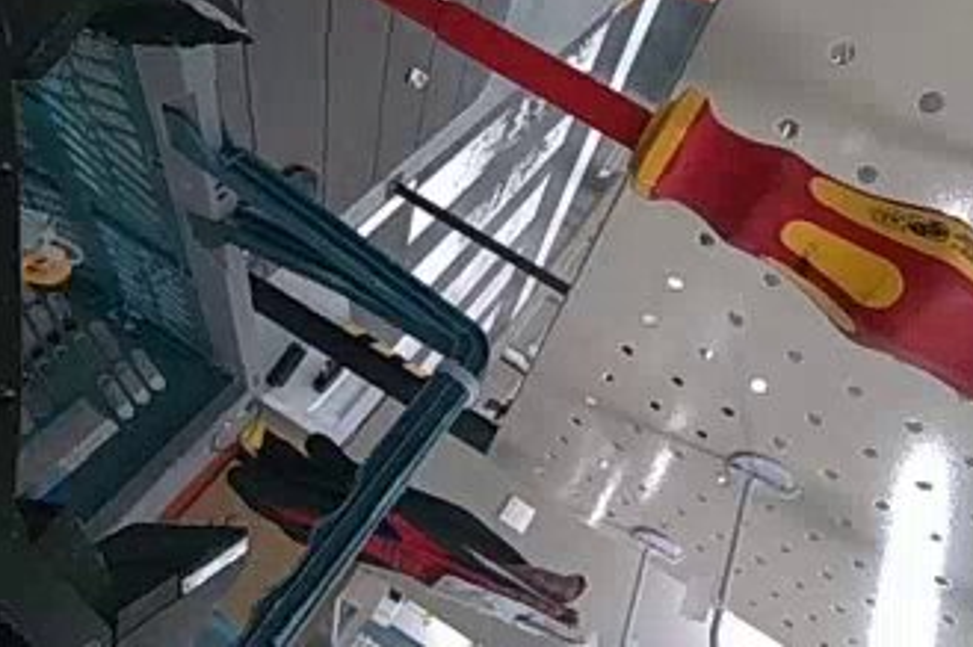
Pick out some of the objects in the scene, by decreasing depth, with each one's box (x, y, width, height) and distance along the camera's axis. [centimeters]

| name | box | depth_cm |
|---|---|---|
| metal pegboard hook | [621, 526, 62, 121] | 44.8 |
| metal pegboard hook | [710, 452, 91, 195] | 33.9 |
| teal metal rack | [18, 32, 216, 494] | 22.7 |

